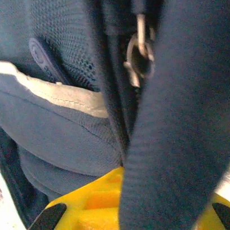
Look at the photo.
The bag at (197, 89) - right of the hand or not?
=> Yes.
